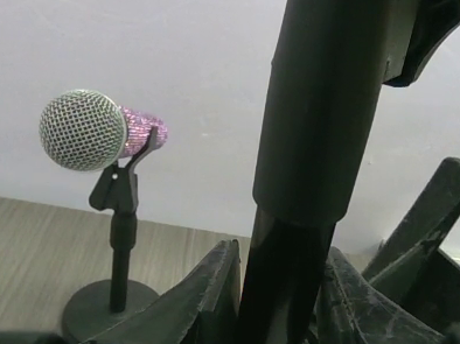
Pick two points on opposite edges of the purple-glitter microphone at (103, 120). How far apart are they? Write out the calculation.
Real size: about 4.4 cm
Endpoints: (103, 95), (103, 167)
Size in the image = 167 - 95 = 72 px
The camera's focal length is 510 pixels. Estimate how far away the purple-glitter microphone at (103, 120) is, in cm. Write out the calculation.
Distance from the camera = focal length * real size / size in the image = 510 * 4.4 / 72 = 31.2 cm
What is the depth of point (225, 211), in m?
0.73
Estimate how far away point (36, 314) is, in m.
0.53
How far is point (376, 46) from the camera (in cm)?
9.0
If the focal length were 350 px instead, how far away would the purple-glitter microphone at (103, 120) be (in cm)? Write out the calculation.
Distance from the camera = focal length * real size / size in the image = 350 * 4.4 / 72 = 21.4 cm
